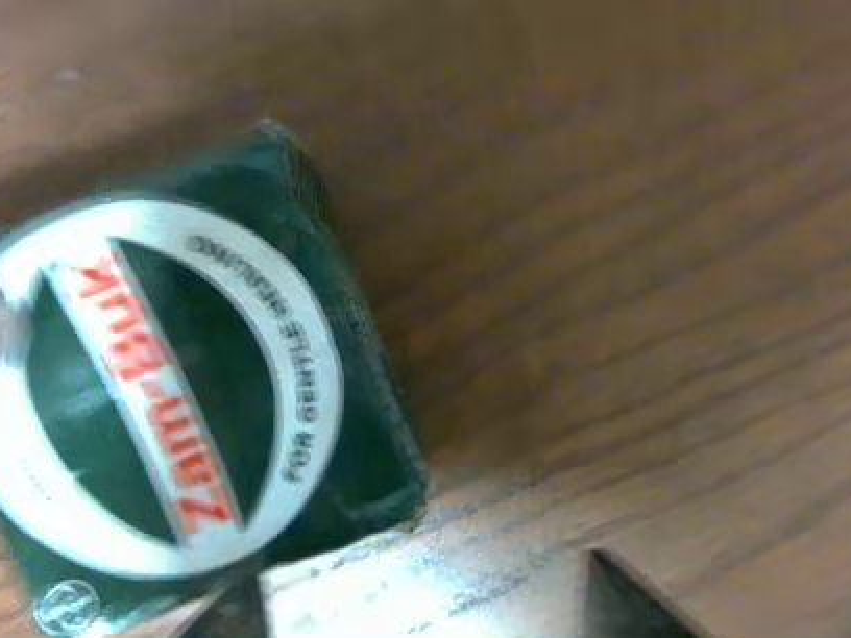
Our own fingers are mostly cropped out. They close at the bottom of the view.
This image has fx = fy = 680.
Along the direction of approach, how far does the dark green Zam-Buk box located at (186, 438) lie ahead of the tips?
1.4 cm.
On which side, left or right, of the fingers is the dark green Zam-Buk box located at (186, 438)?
Left.
